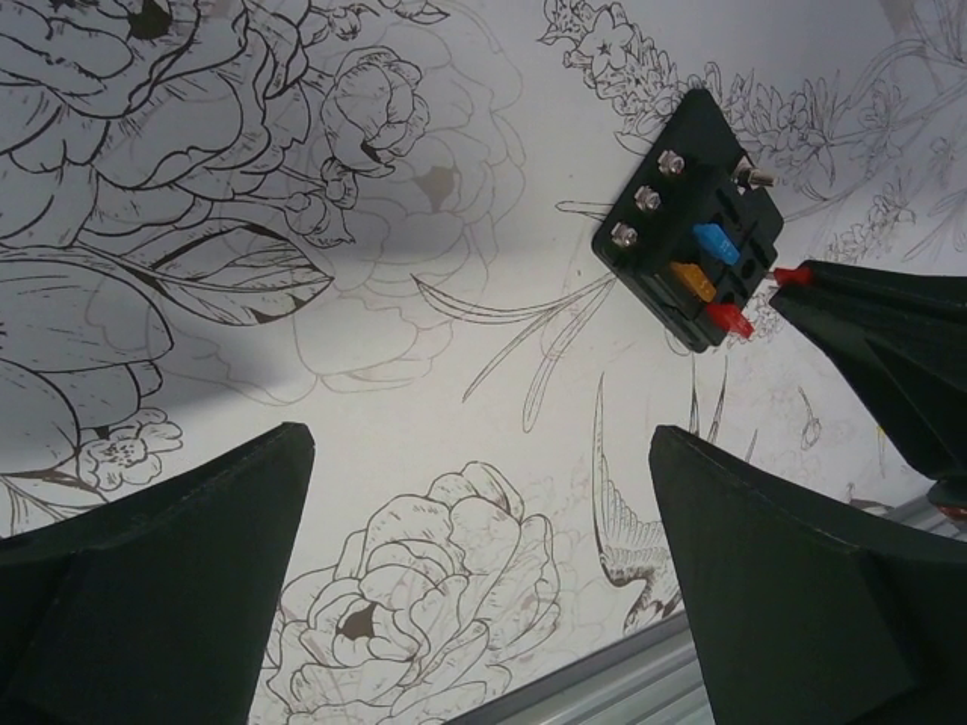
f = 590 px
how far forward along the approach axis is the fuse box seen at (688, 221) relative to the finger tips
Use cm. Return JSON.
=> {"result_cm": 8.8}
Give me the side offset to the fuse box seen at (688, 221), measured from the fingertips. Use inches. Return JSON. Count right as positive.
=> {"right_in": 3.0}
